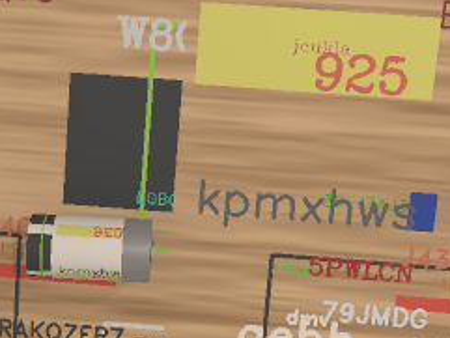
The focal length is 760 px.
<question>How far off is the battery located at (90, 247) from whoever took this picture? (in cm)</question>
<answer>30 cm</answer>
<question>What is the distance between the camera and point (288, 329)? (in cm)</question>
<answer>33 cm</answer>
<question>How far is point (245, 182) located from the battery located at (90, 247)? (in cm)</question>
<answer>7 cm</answer>
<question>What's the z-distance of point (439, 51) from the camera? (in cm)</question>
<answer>32 cm</answer>
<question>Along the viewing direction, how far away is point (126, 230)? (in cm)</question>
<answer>30 cm</answer>
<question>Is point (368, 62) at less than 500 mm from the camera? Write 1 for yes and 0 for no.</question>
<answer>1</answer>
